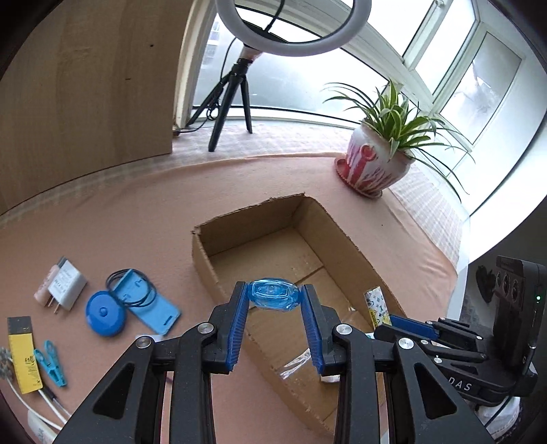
[request] The spot at pixel (245,196) — depth?
a: 0.188 m
b: 0.060 m
c: 0.106 m
d: 0.331 m
[reply] d
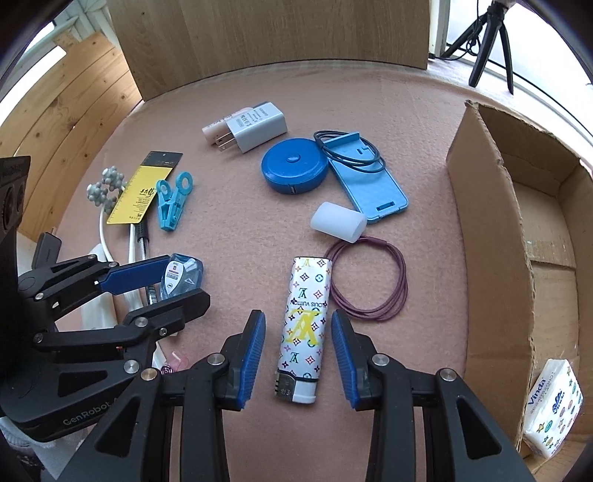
[request] The spot at pixel (233,373) — depth?
a: 0.068 m
b: 0.031 m
[reply] a
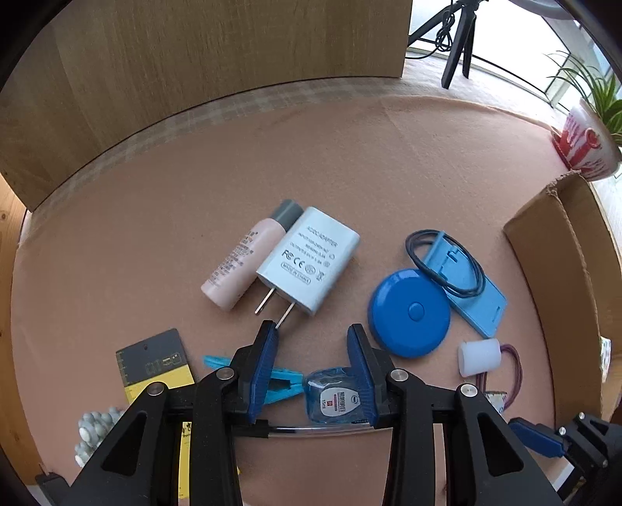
[request] The spot at pixel (266,273) — depth?
a: 0.179 m
b: 0.287 m
c: 0.111 m
d: 0.069 m
[reply] c
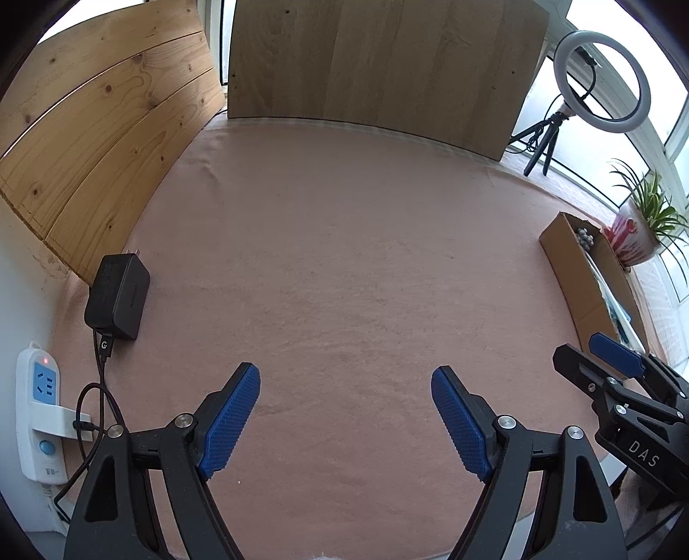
[request] The spot at pixel (157,188) — depth?
a: 0.168 m
b: 0.258 m
[reply] b
